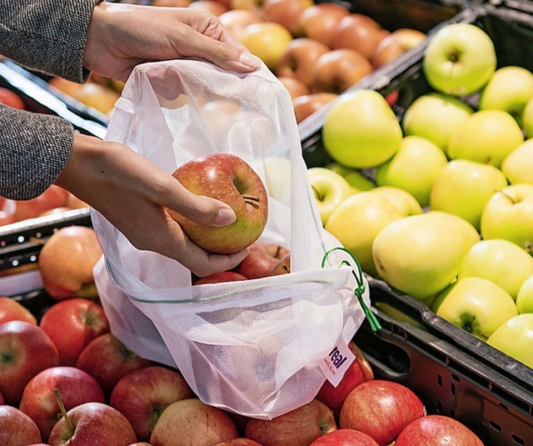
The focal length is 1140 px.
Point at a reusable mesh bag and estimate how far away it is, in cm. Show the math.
Pixel: (229, 317)
Endpoints: (186, 62), (269, 417)
Span in pixels = √((269 - 186)² + (417 - 62)²) = 365 px
Actual span ≈ 27.4 cm
Distance = focal length × actual span / span in pixels = 1140 × 27.4 / 365 = 85.6 cm
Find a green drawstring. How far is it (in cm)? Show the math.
Pixel: (359, 287)
Endpoints: (336, 247), (379, 329)
Span in pixels = √((379 - 336)² + (329 - 247)²) = 93 px
Actual span ≈ 7.2 cm
Distance = focal length × actual span / span in pixels = 1140 × 7.2 / 93 = 88.3 cm
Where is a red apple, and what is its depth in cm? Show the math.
Pixel: (228, 191)
Endpoints: (209, 155), (241, 250)
Span in pixels = √((241 - 209)² + (250 - 155)²) = 100 px
Actual span ≈ 7.3 cm
Distance = focal length × actual span / span in pixels = 1140 × 7.3 / 100 = 83.2 cm
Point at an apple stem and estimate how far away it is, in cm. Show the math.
Pixel: (63, 411)
Endpoints: (54, 388), (72, 433)
Span in pixels = √((72 - 54)² + (433 - 388)²) = 48 px
Actual span ≈ 3.6 cm
Distance = focal length × actual span / span in pixels = 1140 × 3.6 / 48 = 85.5 cm
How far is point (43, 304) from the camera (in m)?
1.070
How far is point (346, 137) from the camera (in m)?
1.114
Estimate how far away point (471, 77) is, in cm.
116.9
